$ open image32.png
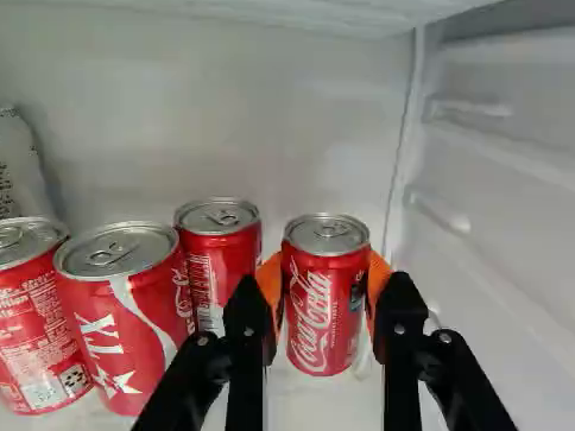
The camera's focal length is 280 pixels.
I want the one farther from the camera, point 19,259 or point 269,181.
Point 269,181.
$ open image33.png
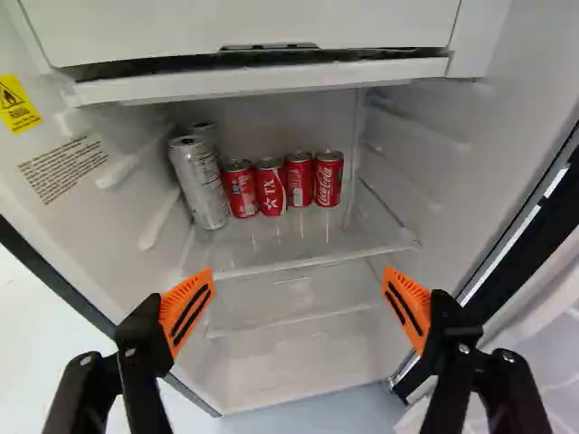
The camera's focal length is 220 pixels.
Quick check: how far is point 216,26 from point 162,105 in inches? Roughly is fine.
About 10 inches.
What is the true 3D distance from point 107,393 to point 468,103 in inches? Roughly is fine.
About 15 inches.
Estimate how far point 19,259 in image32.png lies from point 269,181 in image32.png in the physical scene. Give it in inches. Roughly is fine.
About 7 inches.
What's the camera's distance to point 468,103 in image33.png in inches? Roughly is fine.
About 9 inches.
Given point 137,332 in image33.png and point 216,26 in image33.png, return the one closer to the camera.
Point 137,332 in image33.png.
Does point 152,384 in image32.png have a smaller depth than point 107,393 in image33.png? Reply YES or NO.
NO.
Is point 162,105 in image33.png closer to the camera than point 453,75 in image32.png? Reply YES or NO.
NO.
